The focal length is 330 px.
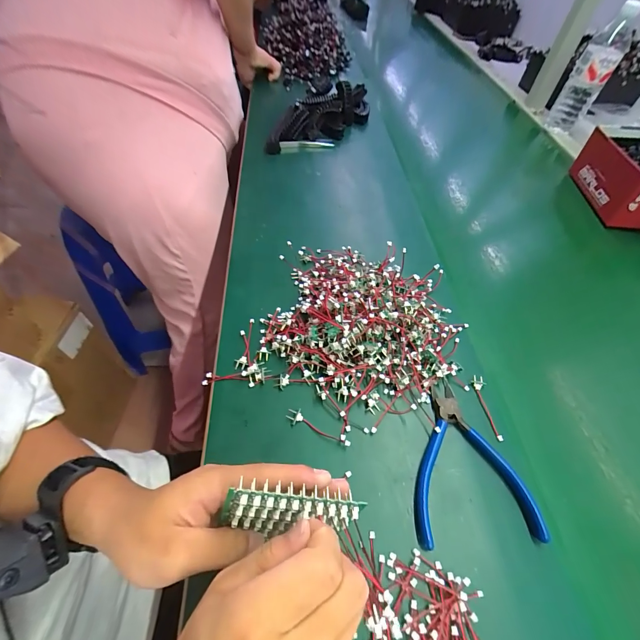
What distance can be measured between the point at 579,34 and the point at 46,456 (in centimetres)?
131.1

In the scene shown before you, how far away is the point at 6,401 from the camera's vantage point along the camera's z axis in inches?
11.73

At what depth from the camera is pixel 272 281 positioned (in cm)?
44.5

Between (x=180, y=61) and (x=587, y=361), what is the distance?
1.03m

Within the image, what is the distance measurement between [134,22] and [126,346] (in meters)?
0.79

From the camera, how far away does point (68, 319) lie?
77.6cm

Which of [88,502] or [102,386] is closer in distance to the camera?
[88,502]

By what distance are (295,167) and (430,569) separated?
599 mm

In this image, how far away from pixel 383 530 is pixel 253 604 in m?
0.16

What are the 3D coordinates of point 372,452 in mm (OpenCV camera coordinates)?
(50, 125, 315)

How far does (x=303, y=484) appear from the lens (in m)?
0.20

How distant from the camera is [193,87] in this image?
2.056 feet

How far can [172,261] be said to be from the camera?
2.205 ft

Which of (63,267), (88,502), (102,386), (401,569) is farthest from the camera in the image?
(102,386)

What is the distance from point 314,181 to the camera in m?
0.58

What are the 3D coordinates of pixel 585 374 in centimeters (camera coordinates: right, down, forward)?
(61.0, 12.5, 76.4)

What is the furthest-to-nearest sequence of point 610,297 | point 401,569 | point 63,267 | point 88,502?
point 63,267 → point 610,297 → point 401,569 → point 88,502

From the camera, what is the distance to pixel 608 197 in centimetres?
58.7

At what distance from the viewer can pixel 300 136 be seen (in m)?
0.66

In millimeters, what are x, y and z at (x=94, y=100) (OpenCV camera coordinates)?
(-404, -393, 596)

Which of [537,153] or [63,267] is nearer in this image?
[63,267]

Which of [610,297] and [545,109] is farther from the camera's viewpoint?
[545,109]

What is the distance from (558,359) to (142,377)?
4.058 feet
